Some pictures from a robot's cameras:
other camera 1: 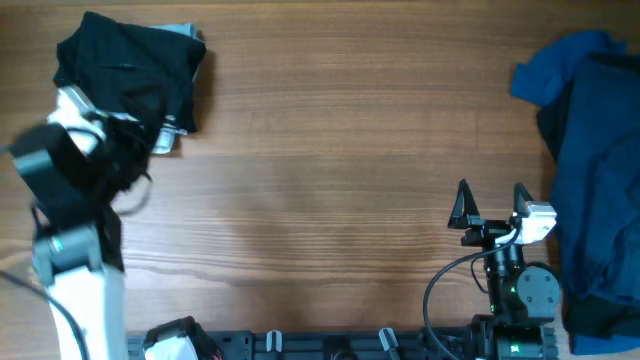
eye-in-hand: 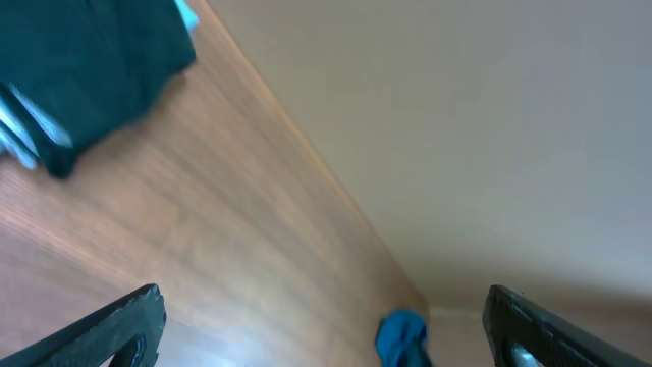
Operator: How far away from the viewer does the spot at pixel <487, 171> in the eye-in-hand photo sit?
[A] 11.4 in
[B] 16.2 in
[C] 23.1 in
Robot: [C]
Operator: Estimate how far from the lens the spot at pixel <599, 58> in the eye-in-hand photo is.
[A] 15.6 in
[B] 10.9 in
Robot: [A]
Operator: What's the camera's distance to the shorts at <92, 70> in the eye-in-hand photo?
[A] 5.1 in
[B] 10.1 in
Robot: [B]
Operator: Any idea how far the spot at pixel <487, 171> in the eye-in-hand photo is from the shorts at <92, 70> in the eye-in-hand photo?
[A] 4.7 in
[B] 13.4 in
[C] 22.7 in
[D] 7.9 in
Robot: [C]
